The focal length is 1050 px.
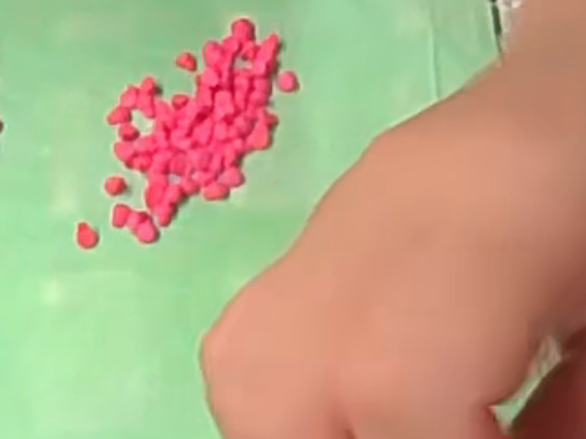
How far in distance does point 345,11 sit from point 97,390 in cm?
16.0

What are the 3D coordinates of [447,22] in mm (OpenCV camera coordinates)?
(53, -67, 367)

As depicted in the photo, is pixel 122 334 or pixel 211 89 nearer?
pixel 122 334

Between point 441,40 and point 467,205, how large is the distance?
0.748 ft

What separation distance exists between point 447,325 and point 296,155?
0.215 meters

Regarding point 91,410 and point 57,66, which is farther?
point 57,66

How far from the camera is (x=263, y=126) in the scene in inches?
13.55

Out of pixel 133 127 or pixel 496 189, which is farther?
pixel 133 127

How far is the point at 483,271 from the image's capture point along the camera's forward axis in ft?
0.440

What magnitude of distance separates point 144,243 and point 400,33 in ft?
0.382

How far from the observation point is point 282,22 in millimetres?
368

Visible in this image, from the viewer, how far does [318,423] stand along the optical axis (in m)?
0.137

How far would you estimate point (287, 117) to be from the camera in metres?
0.348

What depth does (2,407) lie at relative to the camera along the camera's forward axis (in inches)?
11.68

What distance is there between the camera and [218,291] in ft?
1.033

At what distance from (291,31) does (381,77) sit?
1.43 inches

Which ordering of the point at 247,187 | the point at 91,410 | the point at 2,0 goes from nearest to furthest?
the point at 91,410
the point at 247,187
the point at 2,0

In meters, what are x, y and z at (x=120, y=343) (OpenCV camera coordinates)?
(-0.051, 0.037, 0.307)

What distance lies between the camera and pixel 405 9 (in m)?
0.370

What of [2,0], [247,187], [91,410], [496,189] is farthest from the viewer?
[2,0]

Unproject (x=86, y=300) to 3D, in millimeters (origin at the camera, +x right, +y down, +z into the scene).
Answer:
(-63, 25, 314)

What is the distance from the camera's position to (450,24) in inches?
14.42

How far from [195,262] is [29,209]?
0.189 ft
